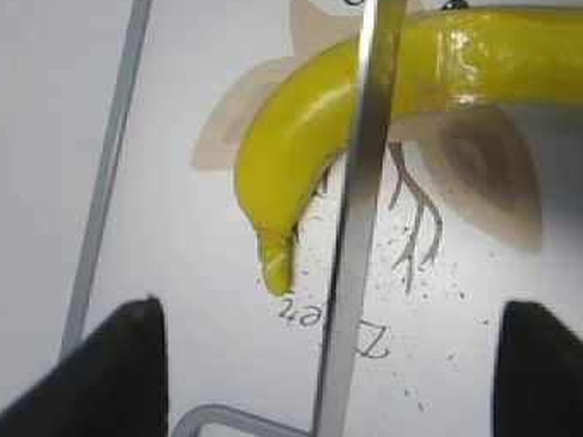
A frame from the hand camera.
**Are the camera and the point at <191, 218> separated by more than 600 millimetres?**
no

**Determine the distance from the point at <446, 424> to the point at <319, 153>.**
120 millimetres

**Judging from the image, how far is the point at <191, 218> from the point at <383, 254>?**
82 millimetres

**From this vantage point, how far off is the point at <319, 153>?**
310 millimetres

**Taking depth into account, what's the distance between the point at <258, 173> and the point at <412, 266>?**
72 millimetres

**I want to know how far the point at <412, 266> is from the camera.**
333 millimetres

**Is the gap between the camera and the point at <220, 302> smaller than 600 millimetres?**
yes

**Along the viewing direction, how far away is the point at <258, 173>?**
317 millimetres

